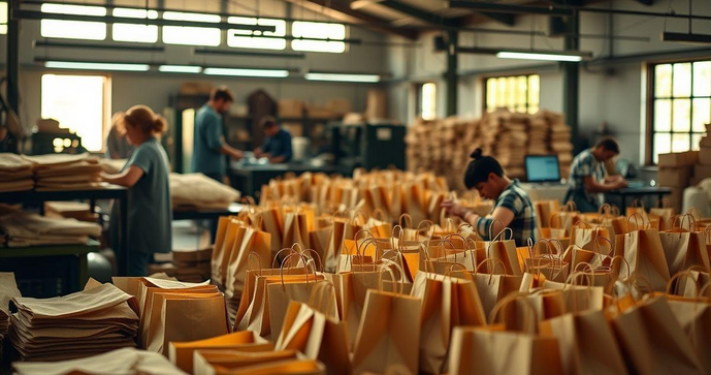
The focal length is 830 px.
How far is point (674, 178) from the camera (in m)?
8.11
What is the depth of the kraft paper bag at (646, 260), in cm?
387.1
